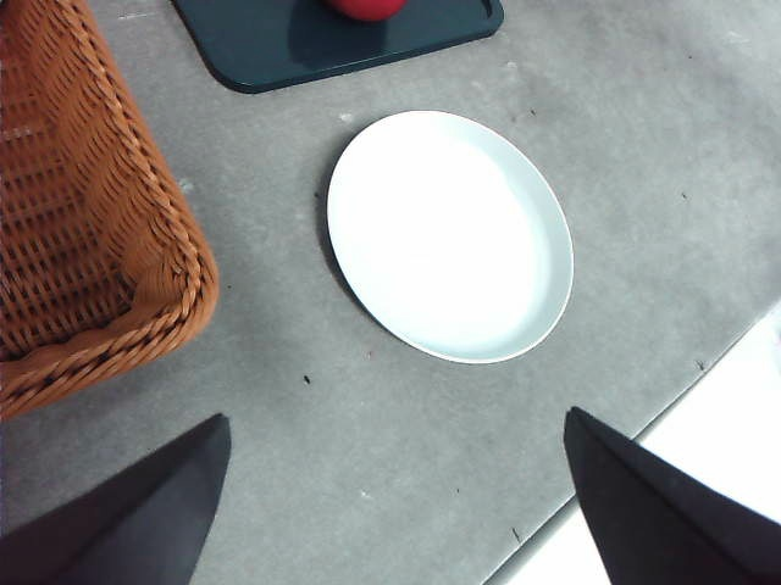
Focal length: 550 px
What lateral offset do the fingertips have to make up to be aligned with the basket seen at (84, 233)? 6.6in to the left
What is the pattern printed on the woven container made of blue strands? The woven strands are orange-brown, not blue.
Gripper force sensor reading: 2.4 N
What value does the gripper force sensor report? 2.4 N
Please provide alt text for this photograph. A wrist-camera view of a grey surface holding a white plate, a woven basket and a dark tray with a red object.
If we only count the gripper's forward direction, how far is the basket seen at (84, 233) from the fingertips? 7.3in
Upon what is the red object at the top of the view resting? On a dark, flat tray or board.
